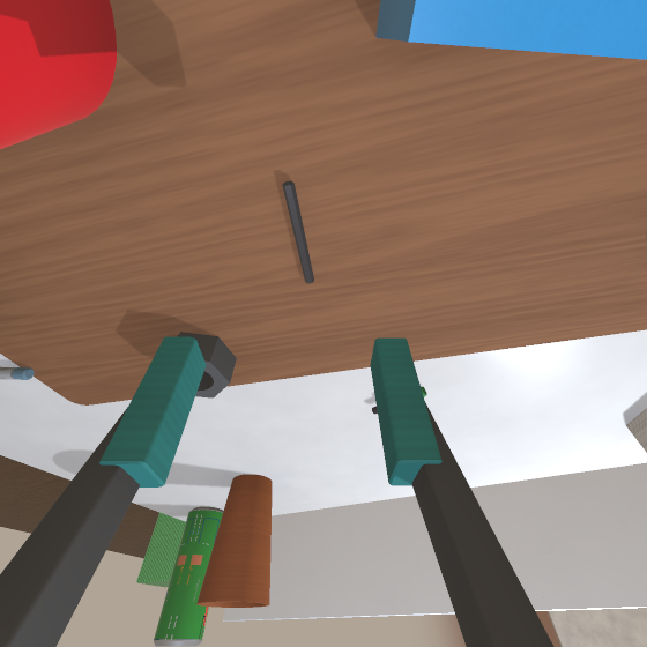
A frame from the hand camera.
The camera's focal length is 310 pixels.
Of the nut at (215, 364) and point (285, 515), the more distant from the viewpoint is point (285, 515).
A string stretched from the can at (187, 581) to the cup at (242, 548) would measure 147 mm.
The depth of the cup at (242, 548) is 292 mm.
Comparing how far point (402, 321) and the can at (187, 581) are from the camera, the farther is the can at (187, 581).
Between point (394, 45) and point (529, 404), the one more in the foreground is point (394, 45).
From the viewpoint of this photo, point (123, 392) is 232 mm away.
